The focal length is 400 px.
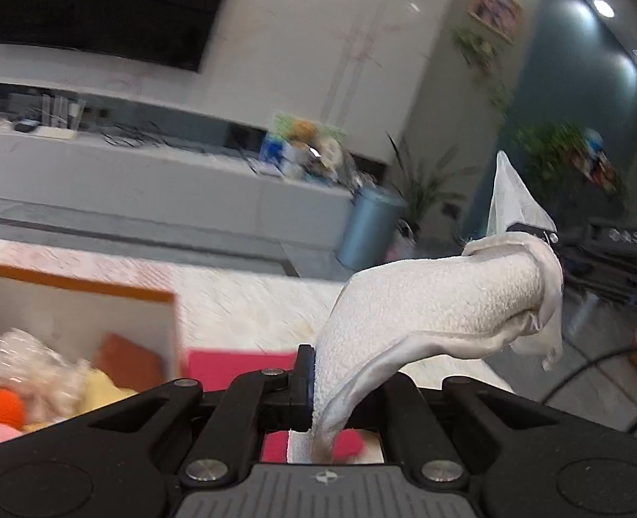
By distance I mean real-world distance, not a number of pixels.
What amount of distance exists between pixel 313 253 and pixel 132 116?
1.10m

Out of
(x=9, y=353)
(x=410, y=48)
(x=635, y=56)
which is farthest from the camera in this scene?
(x=635, y=56)

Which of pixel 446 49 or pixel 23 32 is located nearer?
pixel 23 32

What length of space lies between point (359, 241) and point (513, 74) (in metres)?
1.60

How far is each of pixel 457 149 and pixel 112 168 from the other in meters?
1.95

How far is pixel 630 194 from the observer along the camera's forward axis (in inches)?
125.51

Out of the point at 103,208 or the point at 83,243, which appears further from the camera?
the point at 103,208

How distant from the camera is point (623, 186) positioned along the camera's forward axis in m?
2.77

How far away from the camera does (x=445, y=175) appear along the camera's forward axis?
2366mm

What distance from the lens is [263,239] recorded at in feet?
6.21

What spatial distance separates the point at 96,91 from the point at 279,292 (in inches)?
59.86

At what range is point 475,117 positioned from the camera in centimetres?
228.0

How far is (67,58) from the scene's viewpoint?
4.538 ft

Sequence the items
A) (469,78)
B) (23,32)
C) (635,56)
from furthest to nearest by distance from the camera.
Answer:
(635,56) > (469,78) > (23,32)

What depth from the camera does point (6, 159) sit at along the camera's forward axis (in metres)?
1.28

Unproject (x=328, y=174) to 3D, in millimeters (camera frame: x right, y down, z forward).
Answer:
(49, -425, 1994)

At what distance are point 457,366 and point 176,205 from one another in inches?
55.82

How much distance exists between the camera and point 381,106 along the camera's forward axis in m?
2.04

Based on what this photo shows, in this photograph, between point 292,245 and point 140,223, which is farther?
point 292,245

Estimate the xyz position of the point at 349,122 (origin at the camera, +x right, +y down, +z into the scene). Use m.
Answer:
(0.161, -0.717, 2.032)

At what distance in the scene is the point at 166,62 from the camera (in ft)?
4.92

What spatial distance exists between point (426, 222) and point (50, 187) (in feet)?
7.08

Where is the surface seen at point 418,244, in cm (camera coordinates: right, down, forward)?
(64.6, -9.2, 254.3)
